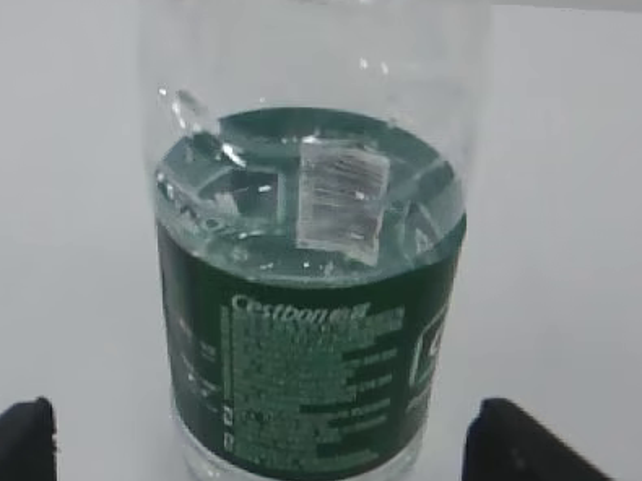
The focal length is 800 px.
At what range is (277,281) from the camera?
13.1 centimetres

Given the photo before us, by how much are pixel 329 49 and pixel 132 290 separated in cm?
18.0

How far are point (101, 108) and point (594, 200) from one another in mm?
194

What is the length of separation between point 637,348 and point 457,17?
22.6cm

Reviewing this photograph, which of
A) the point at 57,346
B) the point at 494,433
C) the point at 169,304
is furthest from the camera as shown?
the point at 57,346

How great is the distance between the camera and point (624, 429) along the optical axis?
0.212 metres

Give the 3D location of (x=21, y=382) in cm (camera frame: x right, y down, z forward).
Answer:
(-8.2, 3.9, 21.3)

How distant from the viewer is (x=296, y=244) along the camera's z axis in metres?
0.129

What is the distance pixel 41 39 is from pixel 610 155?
255mm

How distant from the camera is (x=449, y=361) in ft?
0.747

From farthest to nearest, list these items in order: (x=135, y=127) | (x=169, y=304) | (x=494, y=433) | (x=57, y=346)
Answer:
(x=135, y=127) → (x=57, y=346) → (x=169, y=304) → (x=494, y=433)

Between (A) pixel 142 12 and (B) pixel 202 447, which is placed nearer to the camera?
(B) pixel 202 447

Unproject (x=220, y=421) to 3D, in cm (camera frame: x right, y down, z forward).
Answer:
(-2.0, 3.6, 15.8)

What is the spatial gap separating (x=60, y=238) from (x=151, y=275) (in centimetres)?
3.7

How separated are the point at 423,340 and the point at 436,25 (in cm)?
28.2

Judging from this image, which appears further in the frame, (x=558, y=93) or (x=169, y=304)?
(x=558, y=93)

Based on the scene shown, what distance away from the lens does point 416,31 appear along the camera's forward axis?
0.393m

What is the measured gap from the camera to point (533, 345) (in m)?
0.234

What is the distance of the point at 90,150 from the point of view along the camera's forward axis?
30.1 centimetres

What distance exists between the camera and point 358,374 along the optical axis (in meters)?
0.146

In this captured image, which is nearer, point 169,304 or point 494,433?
point 494,433

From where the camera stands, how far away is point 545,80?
358mm

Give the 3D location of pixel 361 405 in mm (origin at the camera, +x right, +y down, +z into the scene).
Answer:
(8, 31, 152)
